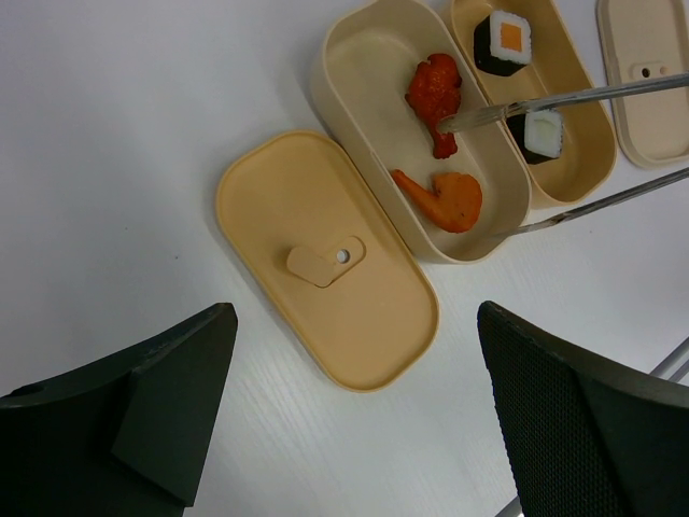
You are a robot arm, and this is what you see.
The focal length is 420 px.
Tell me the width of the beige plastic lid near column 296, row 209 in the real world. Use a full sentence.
In reality, the beige plastic lid near column 296, row 209 is 4.0 inches wide.
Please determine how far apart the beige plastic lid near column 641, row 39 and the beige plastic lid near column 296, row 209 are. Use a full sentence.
The distance separating the beige plastic lid near column 641, row 39 and the beige plastic lid near column 296, row 209 is roughly 15.5 inches.
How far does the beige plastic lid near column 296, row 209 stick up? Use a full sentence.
As it sits, the beige plastic lid near column 296, row 209 is 0.6 inches tall.
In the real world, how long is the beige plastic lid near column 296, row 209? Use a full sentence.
The true length of the beige plastic lid near column 296, row 209, not its pixel size, is 7.3 inches.
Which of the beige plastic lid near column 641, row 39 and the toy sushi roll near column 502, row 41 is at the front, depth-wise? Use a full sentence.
Of the two, the beige plastic lid near column 641, row 39 and the toy sushi roll near column 502, row 41, the one nearest the camera is the toy sushi roll.
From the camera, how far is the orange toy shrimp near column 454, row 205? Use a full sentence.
The camera depth at the orange toy shrimp near column 454, row 205 is 12.1 inches.
